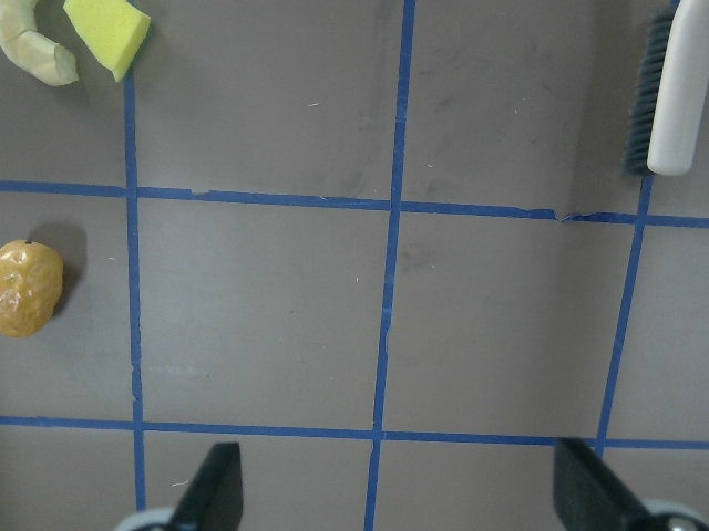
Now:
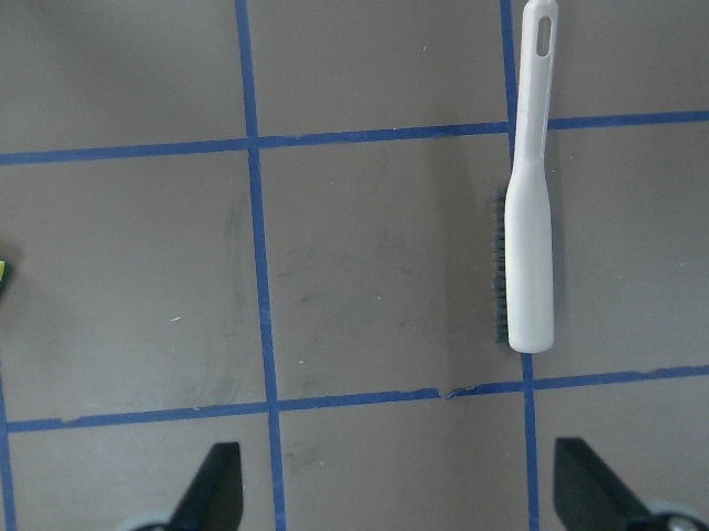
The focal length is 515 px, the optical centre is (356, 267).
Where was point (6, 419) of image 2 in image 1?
[136, 184]
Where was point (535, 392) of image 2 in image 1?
[646, 226]
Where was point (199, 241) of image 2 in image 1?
[348, 25]
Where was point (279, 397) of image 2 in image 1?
[403, 198]
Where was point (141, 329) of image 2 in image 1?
[278, 110]
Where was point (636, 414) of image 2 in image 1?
out of view
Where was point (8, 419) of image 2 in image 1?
[139, 184]
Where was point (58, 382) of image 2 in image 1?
[191, 153]
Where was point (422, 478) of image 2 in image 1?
[523, 294]
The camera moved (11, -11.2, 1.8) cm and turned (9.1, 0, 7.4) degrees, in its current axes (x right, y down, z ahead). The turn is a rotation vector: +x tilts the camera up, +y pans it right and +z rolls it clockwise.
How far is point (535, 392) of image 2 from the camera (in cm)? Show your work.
Match in image 1: (646, 226)
Lens distortion: small
With the camera's turn undone = (646, 226) rotated by (-9.1, 0, -7.4) degrees = (642, 271)
Parallax in y = 271 - 392 = -121 px
Pixels from centre = 271 - 267 = 4 px
Depth = (focal length * move down - pixels from centre * move ahead) / parallax = (515 * (-11.2) - 4 * 1.8) / (-121) = (-5768 - 7.2) / (-121) = -5775.2 / (-121) = 47.7 cm
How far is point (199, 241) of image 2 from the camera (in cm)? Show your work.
Match in image 1: (348, 25)
Lens distortion: small
With the camera's turn undone = (348, 25) rotated by (-9.1, 0, -7.4) degrees = (324, 121)
Parallax in x = 324 - 199 = 125 px
Pixels from centre = 324 - 356 = -32 px
Depth = (focal length * move right - pixels from centre * move ahead) / parallax = (515 * 11 - (-32) * 1.8) / 125 = (5665 - (-57.6)) / 125 = 5722.6 / 125 = 45.8 cm
